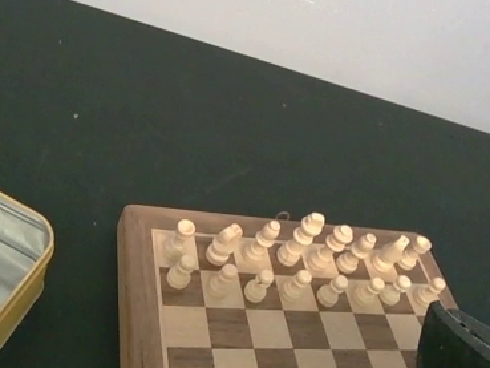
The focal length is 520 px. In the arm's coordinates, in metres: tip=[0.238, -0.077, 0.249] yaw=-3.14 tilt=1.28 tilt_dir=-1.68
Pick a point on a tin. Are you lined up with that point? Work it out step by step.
Tin: at (31, 233)
Going straight down, the gripper lands: below the image
Gap right in the image ≈ -0.045 m
Gap up in the image ≈ 0.164 m
Image right, in the arm's axes = (cos(yaw), sin(yaw)) = (cos(-3.14), sin(-3.14)) = (-1.000, -0.002)
Image up, in the arm's axes = (-sin(yaw), cos(yaw)) = (0.002, -1.000)
Move = gap right × image right + gap up × image up = -0.045 × (-1.000, -0.002) + 0.164 × (0.002, -1.000) = (0.045, -0.164) m
Target = tip + move = (0.238, -0.077) + (0.045, -0.164) = (0.283, -0.241) m
Length of the move = √(0.045² + (-0.164)²) = 0.170 m
Lined up (within 0.02 m)? 0.170 ≥ 0.02, so no
